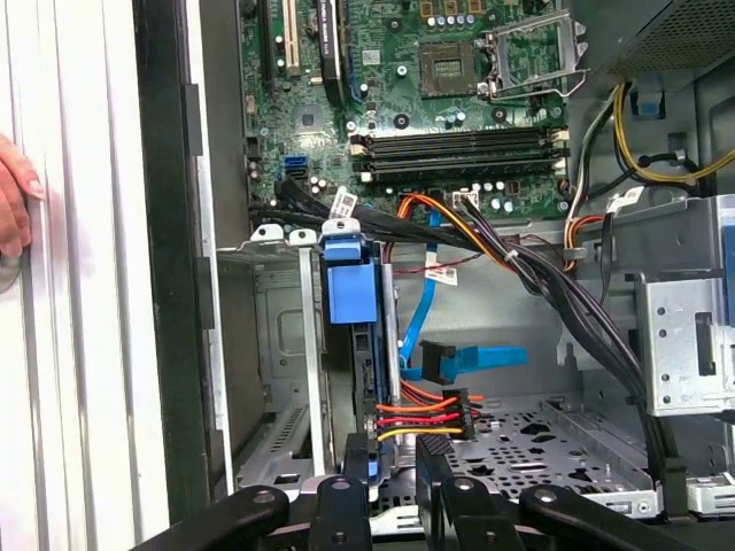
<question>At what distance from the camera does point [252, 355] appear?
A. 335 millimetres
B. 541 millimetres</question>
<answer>A</answer>
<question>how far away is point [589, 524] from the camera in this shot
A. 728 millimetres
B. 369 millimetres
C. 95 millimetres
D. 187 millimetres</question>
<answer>C</answer>
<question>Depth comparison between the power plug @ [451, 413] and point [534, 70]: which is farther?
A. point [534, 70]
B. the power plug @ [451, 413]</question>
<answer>A</answer>
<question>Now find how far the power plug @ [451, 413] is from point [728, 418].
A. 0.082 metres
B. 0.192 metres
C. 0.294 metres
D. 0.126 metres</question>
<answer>D</answer>
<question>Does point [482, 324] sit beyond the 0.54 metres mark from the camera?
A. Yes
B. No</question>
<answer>B</answer>
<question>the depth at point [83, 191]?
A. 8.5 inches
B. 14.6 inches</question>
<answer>B</answer>
